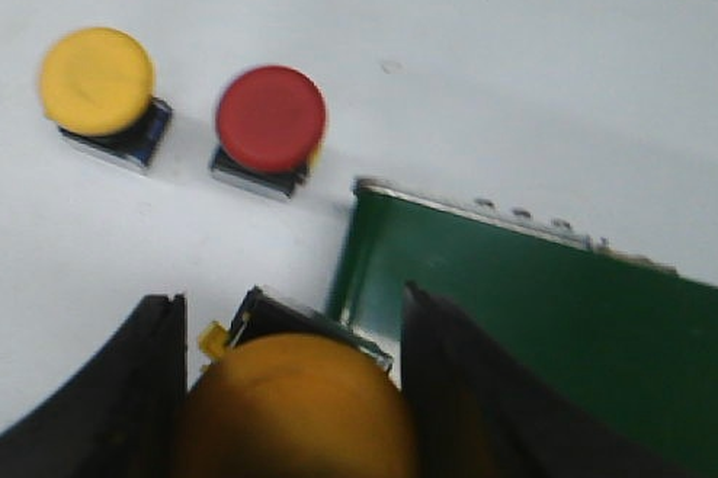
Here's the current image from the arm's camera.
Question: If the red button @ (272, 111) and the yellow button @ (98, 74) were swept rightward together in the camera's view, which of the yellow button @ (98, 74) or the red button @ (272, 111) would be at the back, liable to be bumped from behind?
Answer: the yellow button

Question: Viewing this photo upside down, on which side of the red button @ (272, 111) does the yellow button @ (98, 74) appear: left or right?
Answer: right

